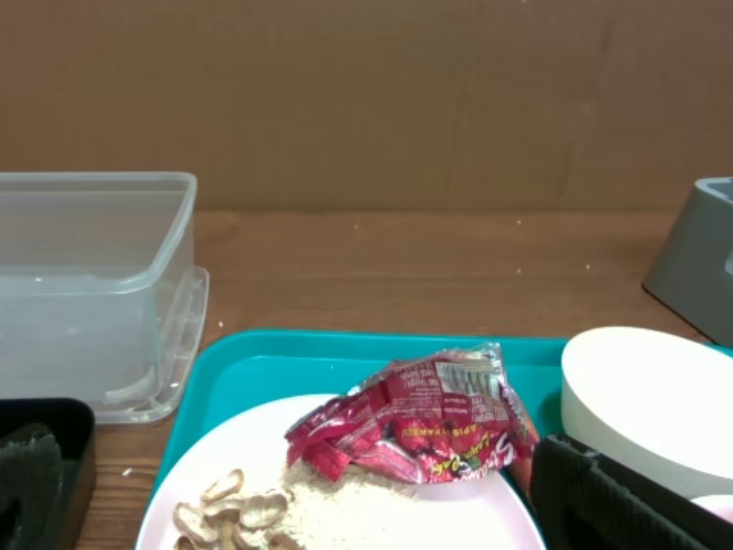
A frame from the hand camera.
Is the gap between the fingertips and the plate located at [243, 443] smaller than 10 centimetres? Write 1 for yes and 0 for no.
0

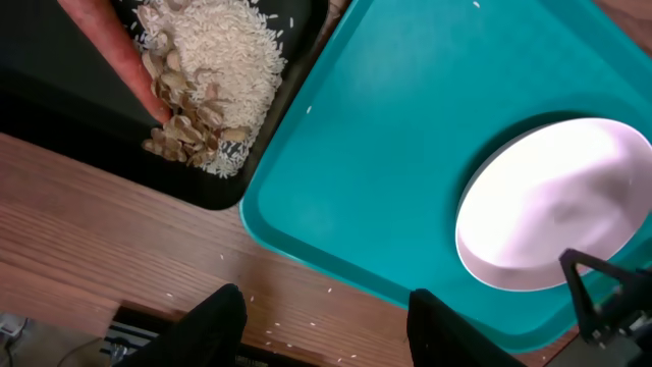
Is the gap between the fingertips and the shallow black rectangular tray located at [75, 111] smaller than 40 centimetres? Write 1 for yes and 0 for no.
1

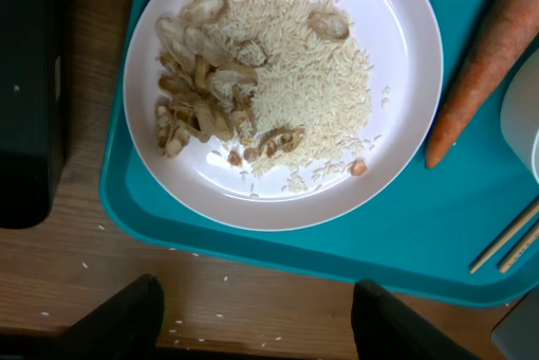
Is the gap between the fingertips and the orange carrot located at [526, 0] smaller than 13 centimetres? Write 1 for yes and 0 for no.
0

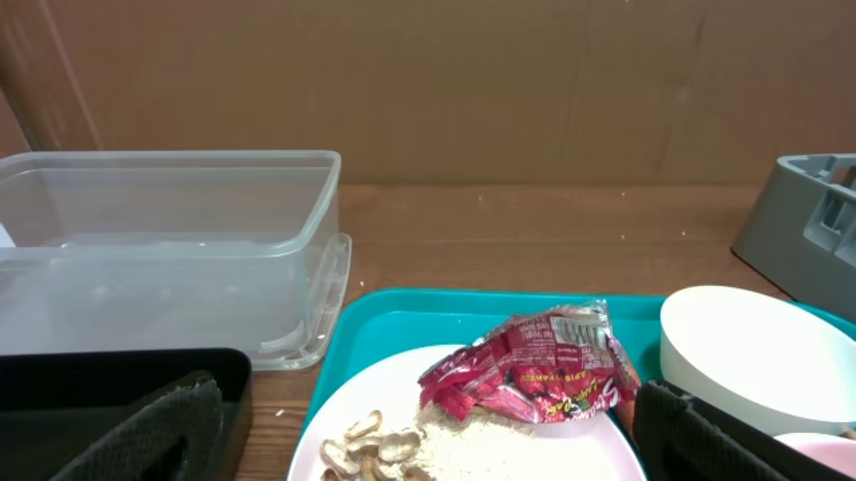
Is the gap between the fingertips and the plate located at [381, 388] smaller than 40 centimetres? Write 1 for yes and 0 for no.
1

